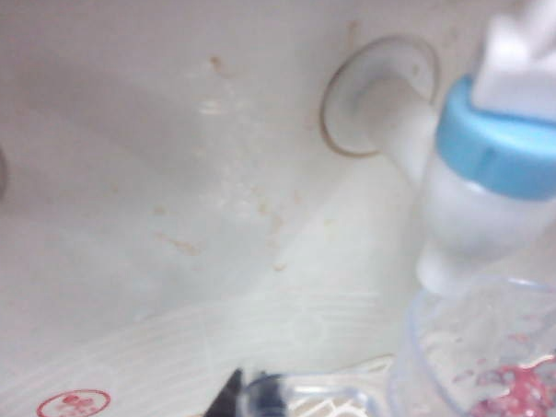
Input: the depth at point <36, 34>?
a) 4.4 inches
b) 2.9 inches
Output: b) 2.9 inches
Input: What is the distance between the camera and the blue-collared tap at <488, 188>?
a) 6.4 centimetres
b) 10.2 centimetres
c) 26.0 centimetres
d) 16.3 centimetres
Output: a) 6.4 centimetres
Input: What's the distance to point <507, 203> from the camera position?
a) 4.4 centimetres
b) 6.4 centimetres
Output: b) 6.4 centimetres
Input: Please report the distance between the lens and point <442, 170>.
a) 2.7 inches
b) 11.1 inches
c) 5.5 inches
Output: a) 2.7 inches
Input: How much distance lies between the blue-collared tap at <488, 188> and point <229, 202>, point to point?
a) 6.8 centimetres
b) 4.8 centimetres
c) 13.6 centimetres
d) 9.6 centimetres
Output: a) 6.8 centimetres
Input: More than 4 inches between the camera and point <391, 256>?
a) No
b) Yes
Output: b) Yes
